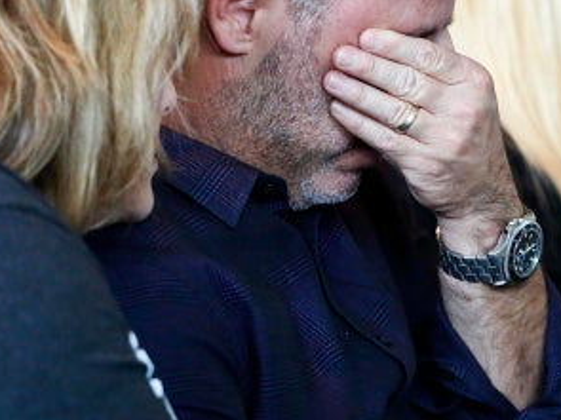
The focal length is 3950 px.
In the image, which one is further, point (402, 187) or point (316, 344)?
point (402, 187)

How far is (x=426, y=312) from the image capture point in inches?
158

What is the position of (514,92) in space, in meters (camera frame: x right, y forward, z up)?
(0.29, 4.90, 0.15)

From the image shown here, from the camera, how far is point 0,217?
2.70 m

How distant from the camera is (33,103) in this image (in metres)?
2.88

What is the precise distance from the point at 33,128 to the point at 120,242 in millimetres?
402

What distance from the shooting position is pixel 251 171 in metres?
3.50

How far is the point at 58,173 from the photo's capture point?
117 inches

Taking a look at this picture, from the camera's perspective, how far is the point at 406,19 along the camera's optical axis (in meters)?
3.53

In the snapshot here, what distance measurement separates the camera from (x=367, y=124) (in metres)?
3.52

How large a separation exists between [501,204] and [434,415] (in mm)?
213

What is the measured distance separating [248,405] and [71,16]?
49cm

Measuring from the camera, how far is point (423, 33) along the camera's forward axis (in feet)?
11.7

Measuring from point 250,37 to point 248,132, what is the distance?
95 millimetres

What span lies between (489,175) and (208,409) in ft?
2.05

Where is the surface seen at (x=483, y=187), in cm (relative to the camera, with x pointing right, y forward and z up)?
(19, 366, 2)

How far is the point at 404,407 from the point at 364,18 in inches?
14.5

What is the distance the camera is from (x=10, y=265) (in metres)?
2.66

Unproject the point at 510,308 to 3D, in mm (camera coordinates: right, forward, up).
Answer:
(222, 3803, -95)

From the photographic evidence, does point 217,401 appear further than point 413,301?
No

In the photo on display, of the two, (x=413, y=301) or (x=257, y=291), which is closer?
(x=257, y=291)
